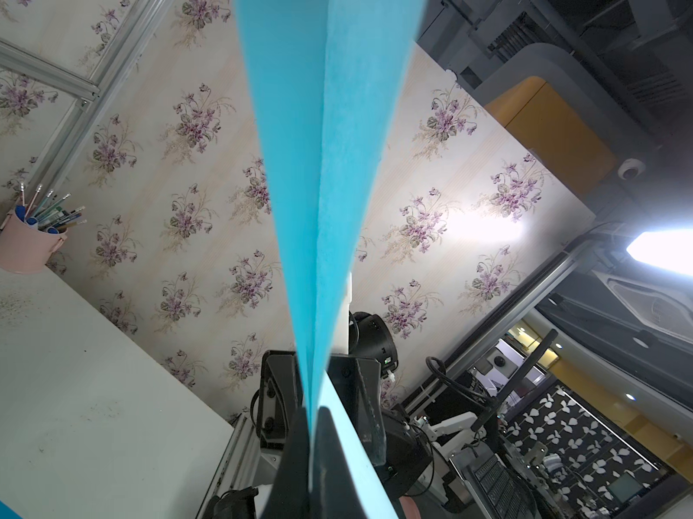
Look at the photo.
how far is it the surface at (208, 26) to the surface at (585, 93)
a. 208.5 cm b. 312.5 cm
a
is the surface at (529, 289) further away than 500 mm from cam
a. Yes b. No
a
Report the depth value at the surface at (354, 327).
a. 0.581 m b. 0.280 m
b
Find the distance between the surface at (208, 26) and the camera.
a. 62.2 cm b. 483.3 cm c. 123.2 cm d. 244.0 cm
a
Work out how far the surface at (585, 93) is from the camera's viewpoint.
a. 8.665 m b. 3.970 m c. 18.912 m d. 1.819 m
d
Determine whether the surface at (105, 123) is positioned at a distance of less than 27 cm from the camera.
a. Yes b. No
b
